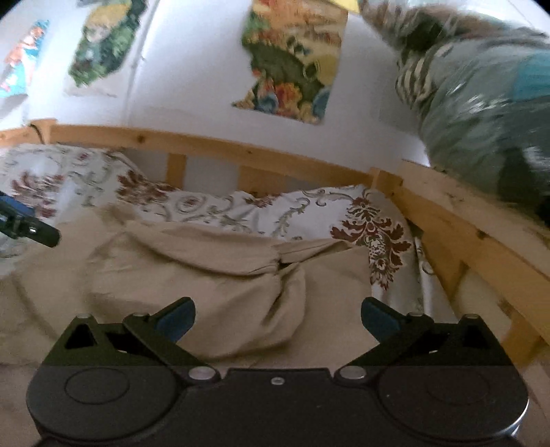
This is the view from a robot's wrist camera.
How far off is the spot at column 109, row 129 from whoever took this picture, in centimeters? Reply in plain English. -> Looks like 54.7 centimetres.
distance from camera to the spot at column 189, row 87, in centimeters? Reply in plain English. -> I'd say 57.7 centimetres.
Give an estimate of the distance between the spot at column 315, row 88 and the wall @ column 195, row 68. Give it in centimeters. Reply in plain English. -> Looks like 32.6 centimetres.
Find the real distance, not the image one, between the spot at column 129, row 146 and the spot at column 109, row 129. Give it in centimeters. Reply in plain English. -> Estimated: 9.0 centimetres.
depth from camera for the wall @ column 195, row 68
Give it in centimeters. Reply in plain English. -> Its depth is about 55.9 centimetres.
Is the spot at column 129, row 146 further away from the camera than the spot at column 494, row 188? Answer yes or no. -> Yes
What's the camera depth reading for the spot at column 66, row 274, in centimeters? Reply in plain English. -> That's 29.8 centimetres.
